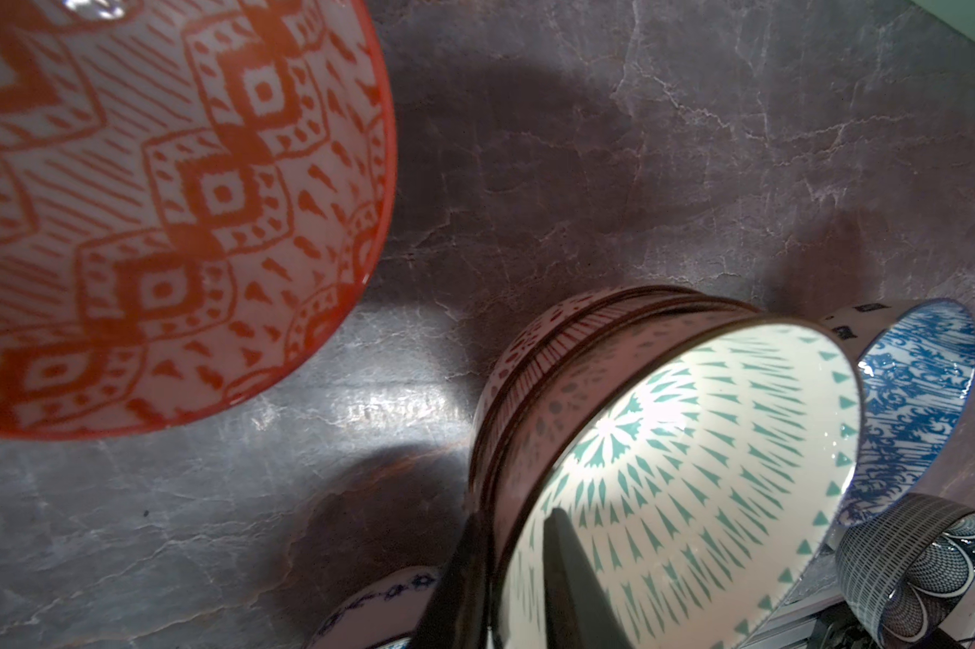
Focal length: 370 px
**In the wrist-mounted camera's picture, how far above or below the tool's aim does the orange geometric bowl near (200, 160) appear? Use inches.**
3.1 inches up

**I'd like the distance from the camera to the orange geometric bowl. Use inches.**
4.2 inches

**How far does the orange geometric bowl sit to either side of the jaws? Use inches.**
3.6 inches left

